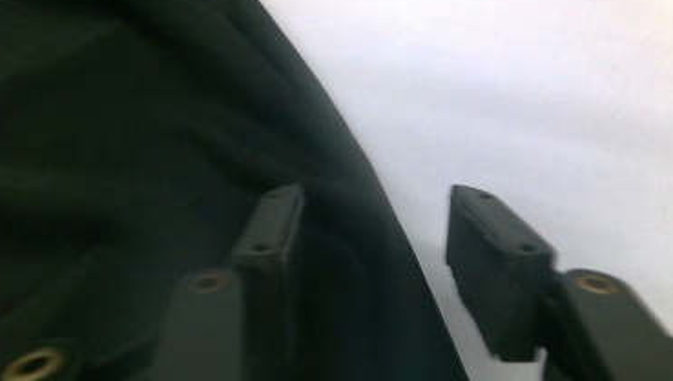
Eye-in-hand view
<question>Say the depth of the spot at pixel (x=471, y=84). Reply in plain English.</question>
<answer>From where the picture was taken, the spot at pixel (x=471, y=84) is about 15.5 centimetres away.</answer>
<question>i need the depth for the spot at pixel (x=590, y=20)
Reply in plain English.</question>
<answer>Looking through the camera, the spot at pixel (x=590, y=20) is about 16.3 centimetres away.</answer>
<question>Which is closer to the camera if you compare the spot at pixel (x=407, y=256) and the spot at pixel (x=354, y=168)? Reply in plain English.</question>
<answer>Checking the spot at pixel (x=407, y=256) against the spot at pixel (x=354, y=168), the one with less depth is the spot at pixel (x=407, y=256).</answer>
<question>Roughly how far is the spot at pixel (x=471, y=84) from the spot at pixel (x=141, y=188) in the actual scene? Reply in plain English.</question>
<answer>Measured in 3D, the distance from the spot at pixel (x=471, y=84) to the spot at pixel (x=141, y=188) is 13.5 centimetres.</answer>
